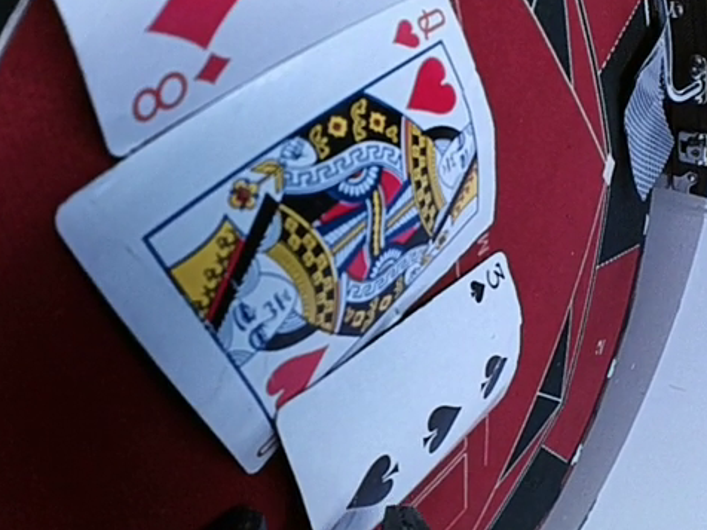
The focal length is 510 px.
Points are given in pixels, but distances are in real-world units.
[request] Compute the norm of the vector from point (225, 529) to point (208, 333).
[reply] 39 millimeters
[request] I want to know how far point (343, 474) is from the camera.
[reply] 95 millimeters
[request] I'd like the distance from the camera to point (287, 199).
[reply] 75 millimeters
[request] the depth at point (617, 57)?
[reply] 189 millimeters
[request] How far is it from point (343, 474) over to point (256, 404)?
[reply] 28 millimeters
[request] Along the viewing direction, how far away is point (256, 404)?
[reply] 79 millimeters
